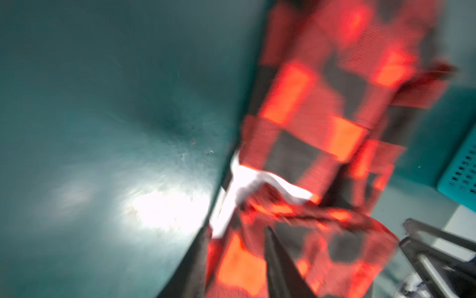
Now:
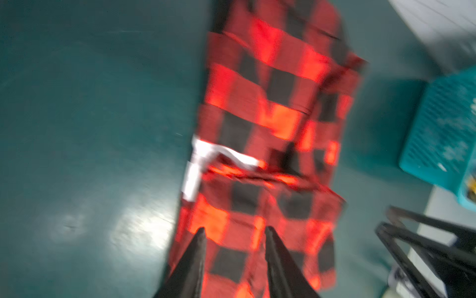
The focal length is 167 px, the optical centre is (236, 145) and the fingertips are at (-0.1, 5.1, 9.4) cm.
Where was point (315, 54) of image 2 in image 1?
[399, 54]
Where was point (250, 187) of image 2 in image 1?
[299, 228]
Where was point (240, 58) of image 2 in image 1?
[317, 59]
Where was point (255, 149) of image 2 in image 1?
[313, 181]
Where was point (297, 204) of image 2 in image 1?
[346, 244]
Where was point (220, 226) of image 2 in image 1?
[257, 276]
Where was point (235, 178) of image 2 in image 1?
[283, 219]
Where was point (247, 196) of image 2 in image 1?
[292, 237]
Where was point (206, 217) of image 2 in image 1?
[240, 264]
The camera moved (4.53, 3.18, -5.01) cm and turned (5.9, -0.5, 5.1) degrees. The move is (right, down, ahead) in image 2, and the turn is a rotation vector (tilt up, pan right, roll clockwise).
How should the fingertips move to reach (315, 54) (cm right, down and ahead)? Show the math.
Same point in image 1: (399, 54)
Lens distortion: small
Without the rotation = (399, 54) rotated by (-5.9, 0.5, -5.1) degrees = (386, 61)
Parallax in x = 386 - 315 = 71 px
Pixels from centre = 386 - 236 = 150 px
Depth = (focal length * move right - pixels from centre * move ahead) / parallax = (167 * 4.53 - 150 * (-5.01)) / 71 = (756.51 - (-751.5)) / 71 = 1508.01 / 71 = 21.2 cm
Right of the camera ≈ 10.2 cm
Down from the camera ≈ -10.8 cm
From the fingertips = (right, down, depth) - fingertips = (10.2, -10.8, 21.2) - (-0.1, 5.1, 9.4) = (10.3, -15.9, 11.8) cm
If I closed now, would that point be between the fingertips? no
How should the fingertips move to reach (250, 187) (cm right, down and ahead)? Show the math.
Same point in image 1: (299, 228)
Lens distortion: small
Without the rotation = (299, 228) rotated by (-5.9, 0.5, -5.1) degrees = (313, 244)
Parallax in x = 313 - 250 = 63 px
Pixels from centre = 313 - 236 = 77 px
Depth = (focal length * move right - pixels from centre * move ahead) / parallax = (167 * 4.53 - 77 * (-5.01)) / 63 = (756.51 - (-385.77)) / 63 = 1142.28 / 63 = 18.1 cm
Right of the camera ≈ 1.5 cm
Down from the camera ≈ 4.2 cm
From the fingertips = (right, down, depth) - fingertips = (1.5, 4.2, 18.1) - (-0.1, 5.1, 9.4) = (1.6, -0.9, 8.7) cm
If I closed now, would that point be between the fingertips? no
